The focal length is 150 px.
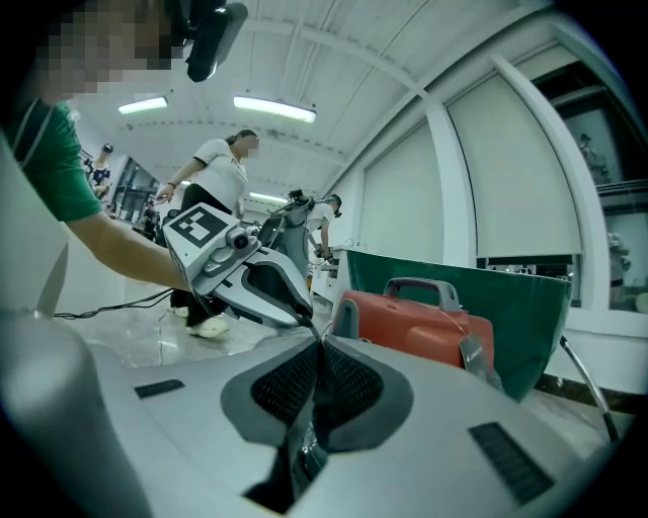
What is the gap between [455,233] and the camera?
0.928 metres

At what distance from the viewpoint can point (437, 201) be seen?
4.018ft

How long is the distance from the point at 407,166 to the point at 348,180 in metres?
1.450

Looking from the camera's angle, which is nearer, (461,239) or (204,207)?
(204,207)

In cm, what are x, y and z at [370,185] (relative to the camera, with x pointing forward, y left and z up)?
(242.4, -79.5, 131.7)

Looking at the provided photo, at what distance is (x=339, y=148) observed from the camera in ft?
8.301

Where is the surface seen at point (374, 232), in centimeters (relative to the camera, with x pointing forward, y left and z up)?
(216.9, -73.8, 43.6)

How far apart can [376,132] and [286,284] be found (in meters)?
2.713

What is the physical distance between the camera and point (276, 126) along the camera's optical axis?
2.106 meters

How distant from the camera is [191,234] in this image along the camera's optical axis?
14.6cm

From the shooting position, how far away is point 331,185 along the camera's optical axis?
3.568 meters

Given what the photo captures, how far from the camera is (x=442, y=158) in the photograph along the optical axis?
1.019 metres

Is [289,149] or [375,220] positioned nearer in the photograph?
[375,220]

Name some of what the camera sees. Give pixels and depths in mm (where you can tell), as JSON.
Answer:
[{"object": "green panel", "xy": [461, 283], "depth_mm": 387}, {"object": "vacuum cleaner", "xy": [417, 327]}]

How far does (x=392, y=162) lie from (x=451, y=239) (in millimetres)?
1629

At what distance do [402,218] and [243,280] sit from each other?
1.899m

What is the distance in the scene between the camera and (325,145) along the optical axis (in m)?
2.504

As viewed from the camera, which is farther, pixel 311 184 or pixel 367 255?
pixel 311 184
